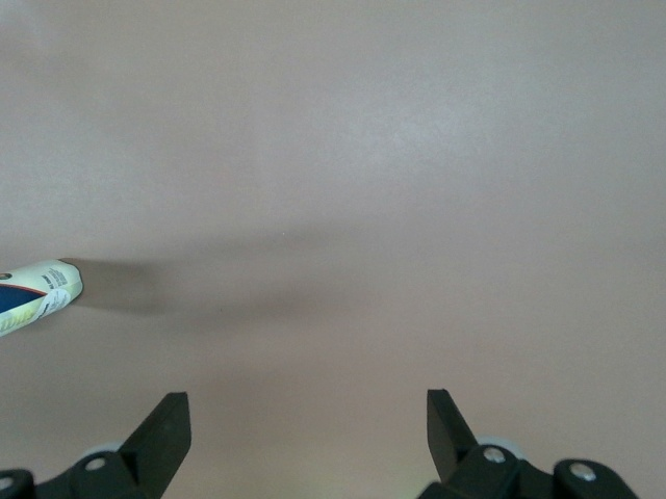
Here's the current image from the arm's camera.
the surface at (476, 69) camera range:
55.1 centimeters
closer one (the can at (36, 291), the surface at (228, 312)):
the can at (36, 291)
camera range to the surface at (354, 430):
65.4 centimeters
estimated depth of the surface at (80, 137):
57.6 centimeters
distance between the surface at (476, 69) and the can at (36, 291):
64.7 centimeters
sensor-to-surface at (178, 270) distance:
61.0 centimeters
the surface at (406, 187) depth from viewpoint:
58.2 centimeters
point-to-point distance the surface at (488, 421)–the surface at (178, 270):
54.6 centimeters
